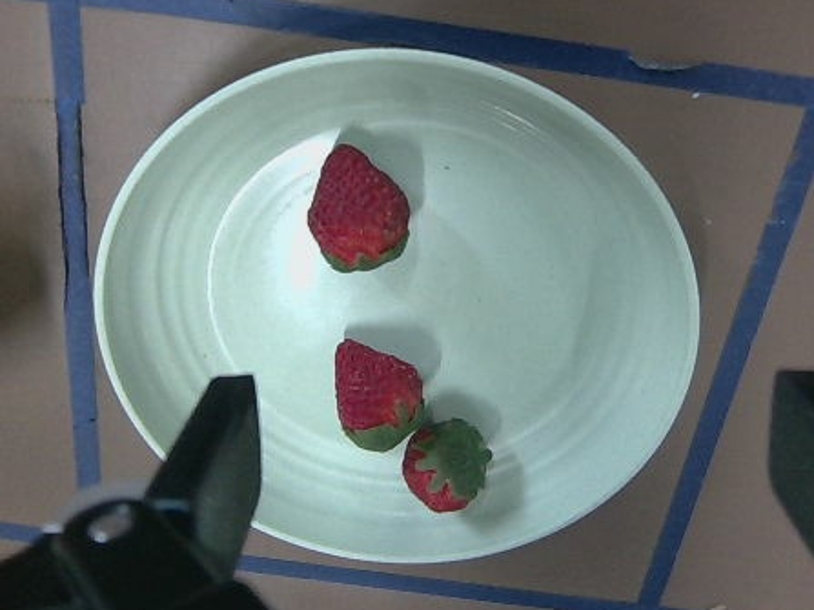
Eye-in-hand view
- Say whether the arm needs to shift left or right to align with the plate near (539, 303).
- Right
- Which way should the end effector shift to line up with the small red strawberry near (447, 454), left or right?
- Left
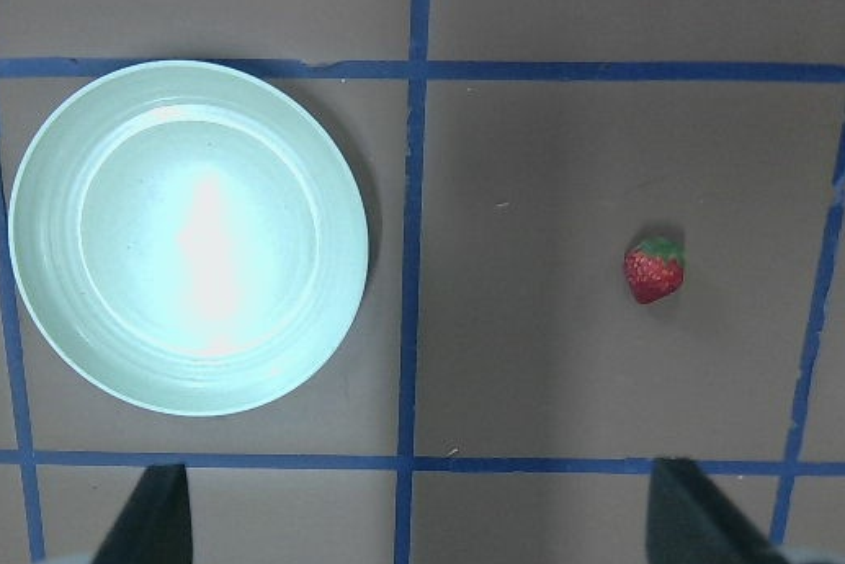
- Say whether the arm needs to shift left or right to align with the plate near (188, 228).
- Left
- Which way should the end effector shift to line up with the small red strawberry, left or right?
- Right
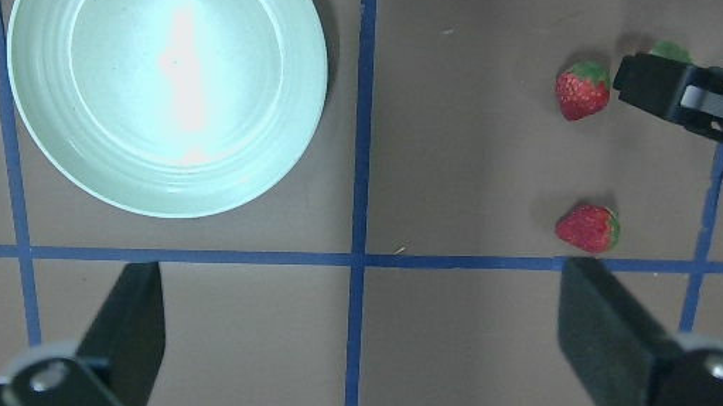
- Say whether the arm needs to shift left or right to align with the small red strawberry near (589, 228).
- Right
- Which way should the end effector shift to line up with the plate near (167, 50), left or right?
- Left
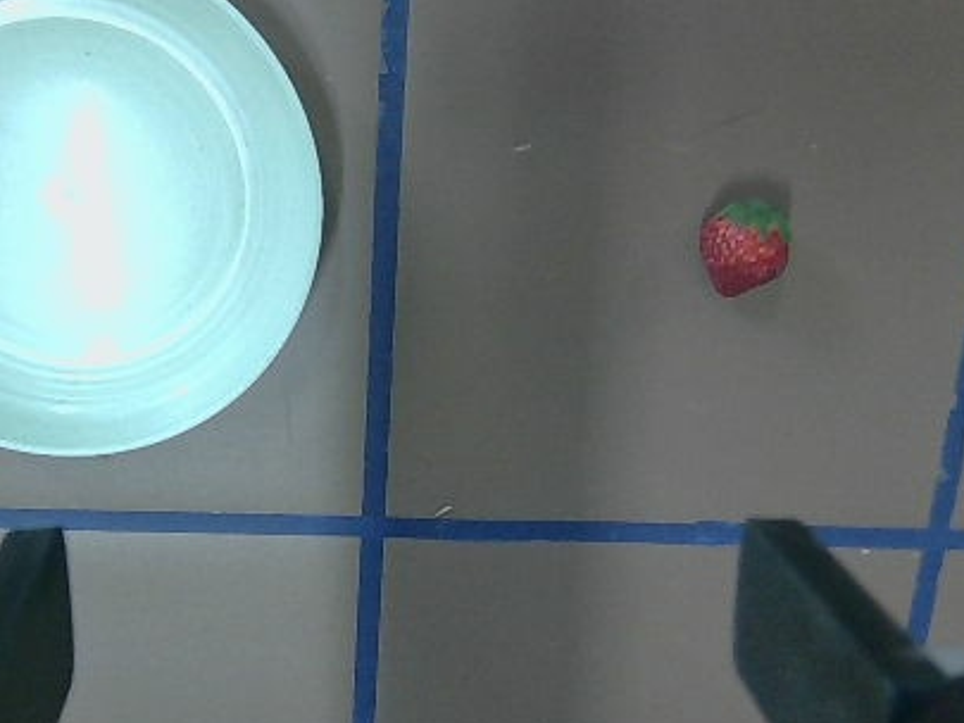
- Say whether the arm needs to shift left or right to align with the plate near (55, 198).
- Left
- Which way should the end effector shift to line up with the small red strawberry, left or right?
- Right
